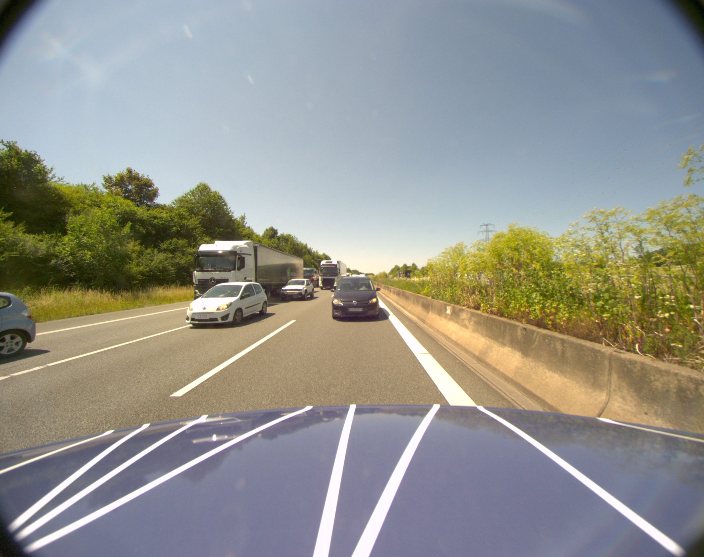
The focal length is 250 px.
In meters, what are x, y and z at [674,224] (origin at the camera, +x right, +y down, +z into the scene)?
(2.56, -0.45, 1.97)

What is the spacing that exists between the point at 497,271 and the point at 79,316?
1712 centimetres

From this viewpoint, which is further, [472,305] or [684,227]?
[472,305]

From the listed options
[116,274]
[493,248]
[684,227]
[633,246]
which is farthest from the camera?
[116,274]

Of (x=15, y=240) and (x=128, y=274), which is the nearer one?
(x=15, y=240)

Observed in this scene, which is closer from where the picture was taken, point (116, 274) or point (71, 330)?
point (71, 330)

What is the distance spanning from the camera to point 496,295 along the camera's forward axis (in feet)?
14.6

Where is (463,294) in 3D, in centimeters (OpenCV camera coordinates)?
(273, 32, 613)

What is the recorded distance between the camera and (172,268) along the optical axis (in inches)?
920

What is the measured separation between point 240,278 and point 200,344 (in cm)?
800

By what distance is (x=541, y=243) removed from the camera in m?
4.70

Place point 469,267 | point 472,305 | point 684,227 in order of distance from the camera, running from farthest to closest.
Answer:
point 469,267 > point 472,305 > point 684,227

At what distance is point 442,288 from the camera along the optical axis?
7504 millimetres

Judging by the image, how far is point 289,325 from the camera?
8.86 meters

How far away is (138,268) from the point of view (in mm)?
19647

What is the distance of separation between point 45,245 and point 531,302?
80.4 ft

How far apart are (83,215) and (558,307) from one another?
29802 millimetres

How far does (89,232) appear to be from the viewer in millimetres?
15496

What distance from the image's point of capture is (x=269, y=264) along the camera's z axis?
1844 centimetres

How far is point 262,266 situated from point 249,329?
31.2ft

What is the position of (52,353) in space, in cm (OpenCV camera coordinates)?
(-746, 178, 612)

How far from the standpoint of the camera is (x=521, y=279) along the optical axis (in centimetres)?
421

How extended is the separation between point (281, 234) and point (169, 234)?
5344 centimetres
